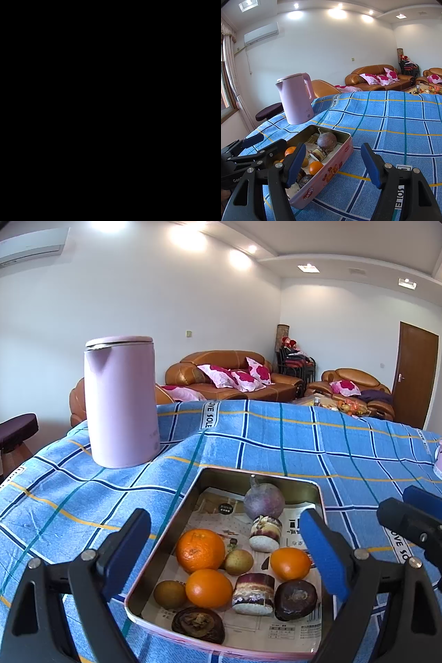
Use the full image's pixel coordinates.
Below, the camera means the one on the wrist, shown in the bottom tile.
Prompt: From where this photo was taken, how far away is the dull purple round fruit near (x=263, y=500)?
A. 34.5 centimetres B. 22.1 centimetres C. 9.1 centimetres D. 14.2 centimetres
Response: B. 22.1 centimetres

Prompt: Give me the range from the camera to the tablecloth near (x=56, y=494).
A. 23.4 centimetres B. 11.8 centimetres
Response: A. 23.4 centimetres

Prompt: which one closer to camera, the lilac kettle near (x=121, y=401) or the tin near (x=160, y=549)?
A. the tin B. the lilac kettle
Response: A. the tin

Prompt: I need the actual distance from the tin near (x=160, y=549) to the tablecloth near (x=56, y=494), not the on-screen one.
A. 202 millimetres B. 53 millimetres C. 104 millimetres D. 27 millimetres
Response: A. 202 millimetres

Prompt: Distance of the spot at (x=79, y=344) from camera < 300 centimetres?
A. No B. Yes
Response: B. Yes

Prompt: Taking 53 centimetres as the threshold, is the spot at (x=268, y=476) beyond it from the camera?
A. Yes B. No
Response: B. No

